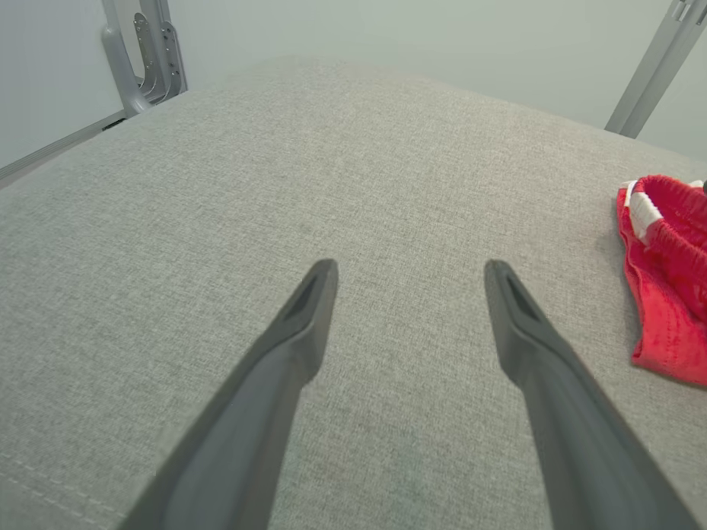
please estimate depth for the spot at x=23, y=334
0.182 meters
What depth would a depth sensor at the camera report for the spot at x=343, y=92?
0.367 meters
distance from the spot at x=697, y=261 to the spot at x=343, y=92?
0.323 meters
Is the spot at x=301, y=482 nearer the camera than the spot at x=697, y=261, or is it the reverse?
the spot at x=301, y=482
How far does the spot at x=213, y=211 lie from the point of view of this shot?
0.234 meters
